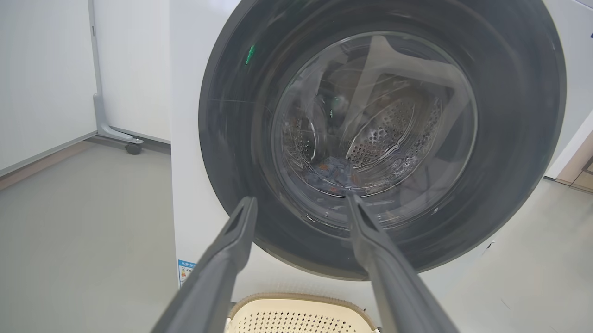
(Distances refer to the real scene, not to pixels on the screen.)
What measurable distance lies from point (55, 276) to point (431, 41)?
796mm

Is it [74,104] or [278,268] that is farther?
[74,104]

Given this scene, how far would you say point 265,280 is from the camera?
43.5 centimetres

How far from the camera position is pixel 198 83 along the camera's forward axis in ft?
0.934

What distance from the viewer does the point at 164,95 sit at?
88.0 centimetres

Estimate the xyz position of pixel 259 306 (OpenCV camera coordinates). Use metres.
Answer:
(-0.068, 0.277, 0.418)

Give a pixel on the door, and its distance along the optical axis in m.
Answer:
[231,115], 0.279 m

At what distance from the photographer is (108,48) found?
0.812 m

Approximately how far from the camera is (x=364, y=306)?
0.452 m

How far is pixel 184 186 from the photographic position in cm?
35.1

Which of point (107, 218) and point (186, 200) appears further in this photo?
point (107, 218)

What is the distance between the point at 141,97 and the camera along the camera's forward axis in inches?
35.00

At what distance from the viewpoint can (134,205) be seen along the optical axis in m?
0.678

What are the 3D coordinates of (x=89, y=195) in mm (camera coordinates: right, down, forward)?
(-622, 112, 663)

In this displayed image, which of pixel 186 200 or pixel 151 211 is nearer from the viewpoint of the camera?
pixel 186 200

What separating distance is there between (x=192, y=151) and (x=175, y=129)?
0.039m

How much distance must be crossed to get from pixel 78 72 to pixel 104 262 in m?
0.706

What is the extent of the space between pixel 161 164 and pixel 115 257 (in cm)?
44.4

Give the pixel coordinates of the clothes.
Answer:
[335, 171]
